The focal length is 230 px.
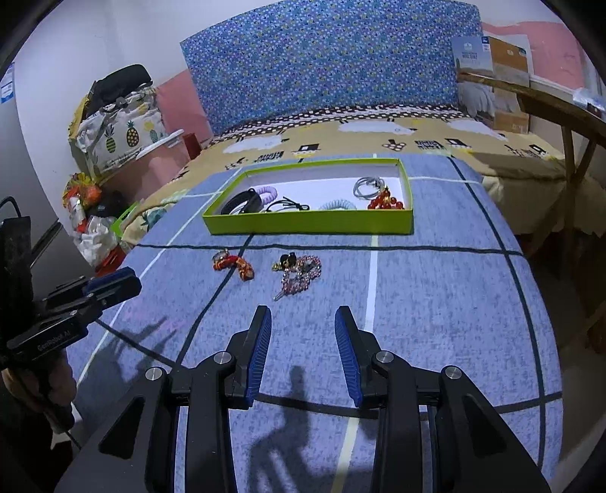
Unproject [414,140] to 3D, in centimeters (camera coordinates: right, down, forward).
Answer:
(38.9, -39.1, 66.4)

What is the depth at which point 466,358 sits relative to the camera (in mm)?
128

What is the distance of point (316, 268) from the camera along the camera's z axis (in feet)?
0.748

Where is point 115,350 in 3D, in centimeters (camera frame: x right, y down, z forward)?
(-21.8, 11.3, 19.2)

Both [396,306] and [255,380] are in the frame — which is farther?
[396,306]

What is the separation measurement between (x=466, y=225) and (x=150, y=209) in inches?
34.87

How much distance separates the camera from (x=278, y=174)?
39.5cm

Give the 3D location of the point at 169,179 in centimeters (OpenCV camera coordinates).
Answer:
(-66.9, -38.1, 100.6)

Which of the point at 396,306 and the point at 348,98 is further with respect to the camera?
the point at 348,98

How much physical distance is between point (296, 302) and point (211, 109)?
1.615m

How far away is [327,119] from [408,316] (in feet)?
3.909

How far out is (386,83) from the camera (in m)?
1.035

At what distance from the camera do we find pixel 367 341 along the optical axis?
0.087 m

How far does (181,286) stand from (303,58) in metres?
1.408

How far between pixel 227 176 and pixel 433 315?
0.497 m

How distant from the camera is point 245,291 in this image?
22.7cm

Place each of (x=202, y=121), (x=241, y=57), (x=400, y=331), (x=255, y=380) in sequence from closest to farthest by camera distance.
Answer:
(x=255, y=380), (x=400, y=331), (x=241, y=57), (x=202, y=121)

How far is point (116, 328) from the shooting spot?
0.718ft

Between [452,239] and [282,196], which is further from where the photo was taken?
[282,196]

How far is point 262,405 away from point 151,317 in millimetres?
174

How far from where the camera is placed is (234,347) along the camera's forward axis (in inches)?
3.33

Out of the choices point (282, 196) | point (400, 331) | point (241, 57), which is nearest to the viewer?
point (400, 331)

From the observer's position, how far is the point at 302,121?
1129 millimetres
